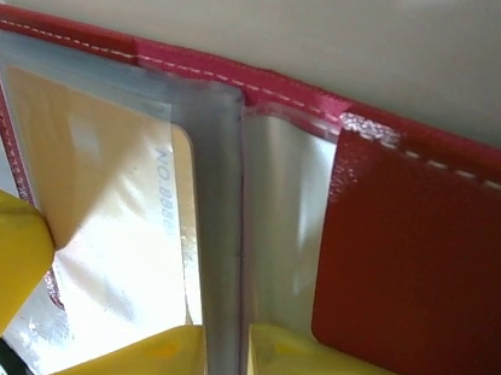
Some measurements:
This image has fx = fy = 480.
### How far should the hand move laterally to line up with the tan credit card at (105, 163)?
Roughly 2.3 centimeters left.

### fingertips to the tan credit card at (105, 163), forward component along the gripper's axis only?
Approximately 1.2 centimeters.

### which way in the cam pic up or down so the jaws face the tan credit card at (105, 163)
Go up to aim at the tan credit card at (105, 163).

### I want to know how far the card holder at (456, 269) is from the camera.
Roughly 5.6 centimeters.

